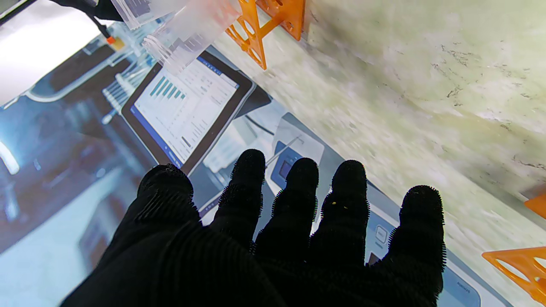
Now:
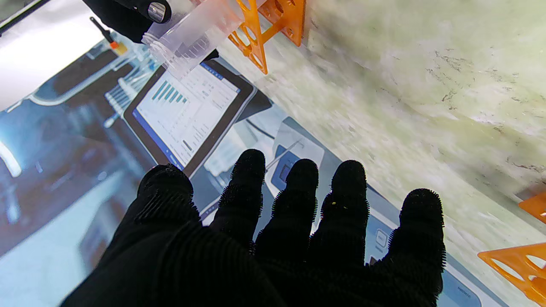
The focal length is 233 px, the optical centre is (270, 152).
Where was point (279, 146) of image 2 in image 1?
[278, 142]
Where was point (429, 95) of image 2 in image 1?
[433, 91]
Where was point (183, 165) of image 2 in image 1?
[182, 162]
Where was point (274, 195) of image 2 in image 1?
[274, 193]
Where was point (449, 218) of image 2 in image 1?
[450, 215]
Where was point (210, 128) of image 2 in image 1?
[209, 125]
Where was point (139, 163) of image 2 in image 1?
[138, 159]
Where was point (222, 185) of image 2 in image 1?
[222, 182]
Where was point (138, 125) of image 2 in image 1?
[136, 121]
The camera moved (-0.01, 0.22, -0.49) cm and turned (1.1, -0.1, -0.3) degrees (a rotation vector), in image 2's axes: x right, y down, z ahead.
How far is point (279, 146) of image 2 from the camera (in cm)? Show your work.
Same point in image 1: (278, 142)
Lens distortion: small
With the camera's turn undone = (278, 142) rotated by (-1.1, 0.1, 0.3) degrees = (278, 147)
Shift in x = 278 − 279 = -1 px, too small to triangulate
Depth ≈ 65.5 cm
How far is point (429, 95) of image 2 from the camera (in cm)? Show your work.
Same point in image 1: (433, 91)
Lens distortion: small
With the camera's turn undone = (433, 91) rotated by (-1.1, 0.1, 0.3) degrees = (433, 97)
Shift in x = 433 − 429 = 4 px, too small to triangulate
Depth ≈ 16.5 cm
